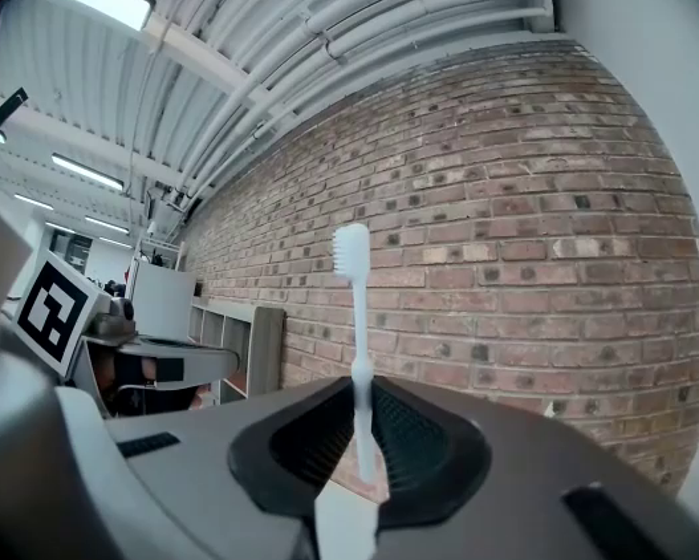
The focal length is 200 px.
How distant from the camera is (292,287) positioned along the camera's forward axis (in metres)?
0.778

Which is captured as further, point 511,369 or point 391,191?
point 391,191

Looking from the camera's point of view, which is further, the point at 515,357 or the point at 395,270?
the point at 395,270

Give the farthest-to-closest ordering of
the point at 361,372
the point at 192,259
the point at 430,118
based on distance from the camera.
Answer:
the point at 192,259 > the point at 430,118 > the point at 361,372

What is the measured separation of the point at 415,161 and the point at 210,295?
1.545 meters

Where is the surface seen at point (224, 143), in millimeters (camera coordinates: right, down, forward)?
(-963, -1030, 1237)

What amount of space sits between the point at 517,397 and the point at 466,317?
0.697ft

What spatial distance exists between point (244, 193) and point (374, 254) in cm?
127.8

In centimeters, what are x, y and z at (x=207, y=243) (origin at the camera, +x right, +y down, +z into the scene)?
(-132.1, -33.7, 165.7)

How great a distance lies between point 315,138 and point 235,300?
3.256 ft

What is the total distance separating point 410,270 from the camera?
512mm

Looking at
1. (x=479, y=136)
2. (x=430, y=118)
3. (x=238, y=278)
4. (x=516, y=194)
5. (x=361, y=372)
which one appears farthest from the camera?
(x=238, y=278)

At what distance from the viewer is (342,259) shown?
0.107 metres

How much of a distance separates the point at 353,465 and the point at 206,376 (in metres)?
0.594

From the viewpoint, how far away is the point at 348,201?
69.8 cm

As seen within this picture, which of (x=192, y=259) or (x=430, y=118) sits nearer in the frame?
(x=430, y=118)

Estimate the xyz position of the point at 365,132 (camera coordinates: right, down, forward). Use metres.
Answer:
(0.060, -0.627, 0.737)

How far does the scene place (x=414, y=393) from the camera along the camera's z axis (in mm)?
84

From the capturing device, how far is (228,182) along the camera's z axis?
1737 millimetres

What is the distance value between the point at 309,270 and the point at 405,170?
0.477 m

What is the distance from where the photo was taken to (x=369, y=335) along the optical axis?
1.789 ft

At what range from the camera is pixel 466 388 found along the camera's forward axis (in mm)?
374

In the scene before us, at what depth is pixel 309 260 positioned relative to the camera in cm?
74.9
